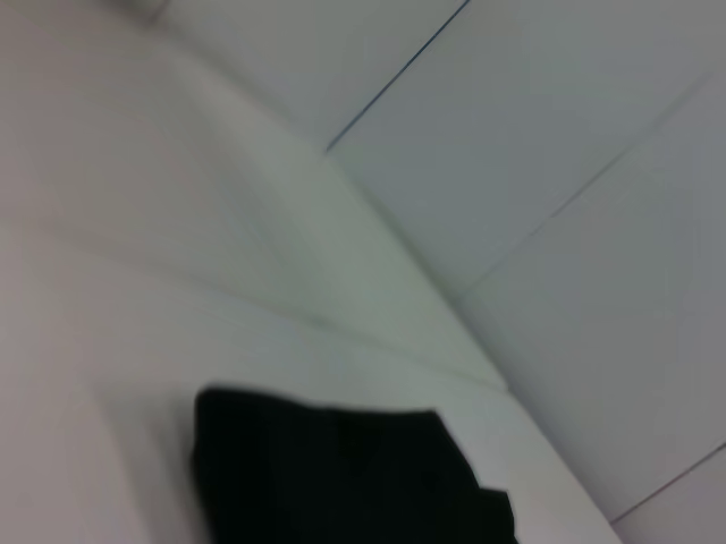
**Report the depth value at the black shirt at <339, 476>. (Unit: millimetres)**
Roughly 402 mm from the viewpoint.

**Where along the depth axis is the spot at <328, 404>, counting from the camera, in millimetres?**
I'd estimate 480 mm.

**Does the spot at <611, 116> sit beyond the 500 mm mark from the camera?**
yes

**At what distance from the camera does the spot at <98, 33> appear, in millimetres?**
That's 775 mm.

